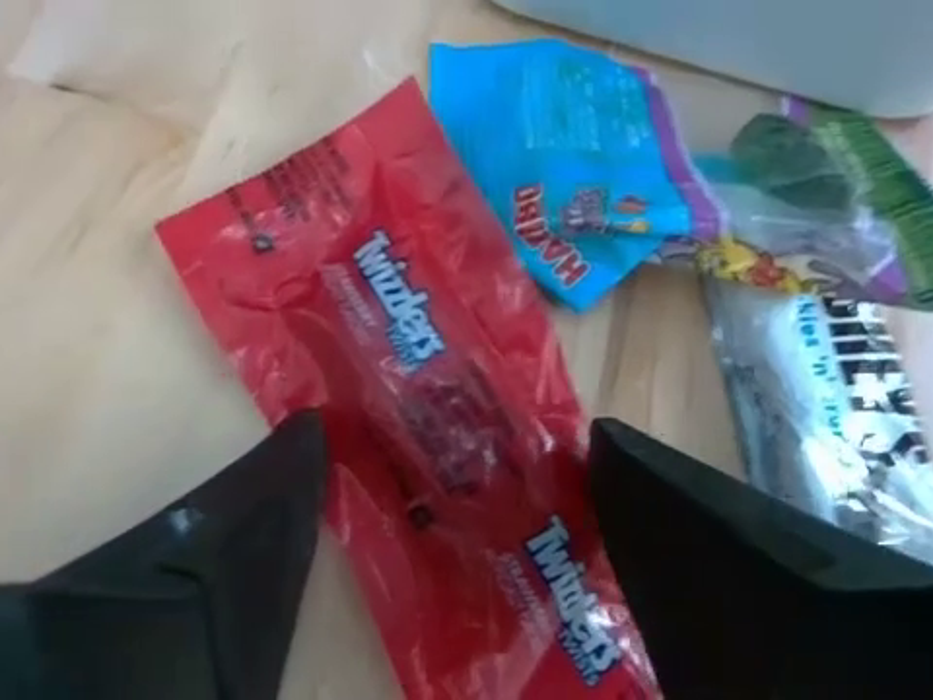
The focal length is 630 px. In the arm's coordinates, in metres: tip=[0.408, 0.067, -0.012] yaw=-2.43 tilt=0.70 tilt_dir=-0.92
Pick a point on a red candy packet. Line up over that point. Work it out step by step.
Red candy packet: at (416, 370)
Spot straight below the gripper: (469, 451)
Error right in the image ≈ -0.010 m
Error up in the image ≈ 0.010 m
Image right, in the arm's axes = (cos(yaw), sin(yaw)) = (cos(-2.43), sin(-2.43)) = (-0.757, -0.653)
Image up, in the arm's axes = (-sin(yaw), cos(yaw)) = (0.653, -0.757)
Move = error right × image right + error up × image up = -0.010 × (-0.757, -0.653) + 0.010 × (0.653, -0.757) = (0.014, -0.001) m
New position = tip + move = (0.408, 0.067) + (0.014, -0.001) = (0.422, 0.066) m
Distance to move = √(0.014² + (-0.001)²) = 0.014 m
Already lined up (within 0.02 m)? 0.014 < 0.02, so yes
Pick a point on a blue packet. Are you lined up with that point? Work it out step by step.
Blue packet: at (568, 144)
Spot straight below the gripper: (469, 451)
Error right in the image ≈ 0.016 m
Error up in the image ≈ 0.051 m
Image right, in the arm's axes = (cos(yaw), sin(yaw)) = (cos(-2.43), sin(-2.43)) = (-0.757, -0.653)
Image up, in the arm's axes = (-sin(yaw), cos(yaw)) = (0.653, -0.757)
Move = error right × image right + error up × image up = 0.016 × (-0.757, -0.653) + 0.051 × (0.653, -0.757) = (0.021, -0.049) m
New position = tip + move = (0.408, 0.067) + (0.021, -0.049) = (0.429, 0.018) m
Distance to move = √(0.021² + (-0.049)²) = 0.053 m
Lined up (within 0.02 m)? 0.053 ≥ 0.02, so no
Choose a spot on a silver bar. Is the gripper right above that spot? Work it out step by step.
Silver bar: at (821, 391)
Spot straight below the gripper: (469, 451)
Error right in the image ≈ 0.056 m
Error up in the image ≈ 0.008 m
Image right, in the arm's axes = (cos(yaw), sin(yaw)) = (cos(-2.43), sin(-2.43)) = (-0.757, -0.653)
Image up, in the arm's axes = (-sin(yaw), cos(yaw)) = (0.653, -0.757)
Move = error right × image right + error up × image up = 0.056 × (-0.757, -0.653) + 0.008 × (0.653, -0.757) = (-0.037, -0.043) m
New position = tip + move = (0.408, 0.067) + (-0.037, -0.043) = (0.371, 0.024) m
Distance to move = √((-0.037)² + (-0.043)²) = 0.057 m
Lined up (within 0.02 m)? 0.057 ≥ 0.02, so no
